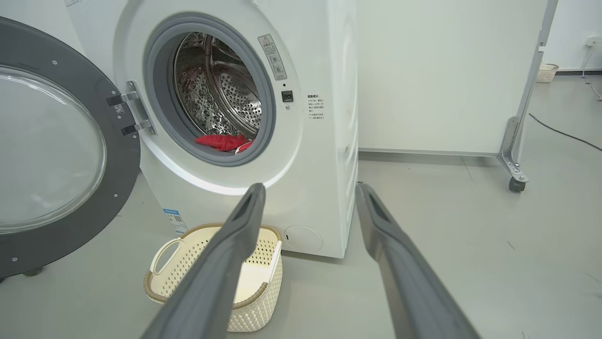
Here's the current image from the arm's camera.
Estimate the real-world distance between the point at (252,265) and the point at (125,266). I'd say 457 millimeters.
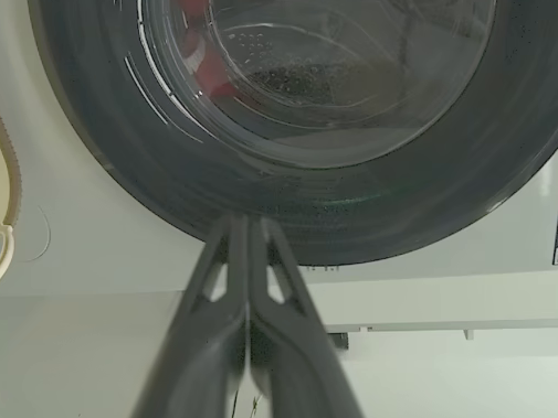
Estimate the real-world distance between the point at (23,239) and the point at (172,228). I'd say 169 millimeters.
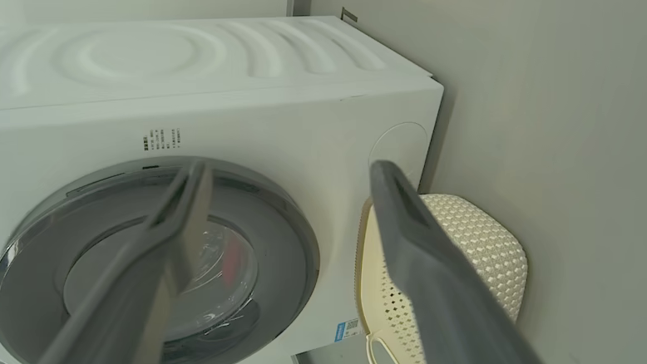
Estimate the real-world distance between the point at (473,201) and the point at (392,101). I'd say 203 millimeters.
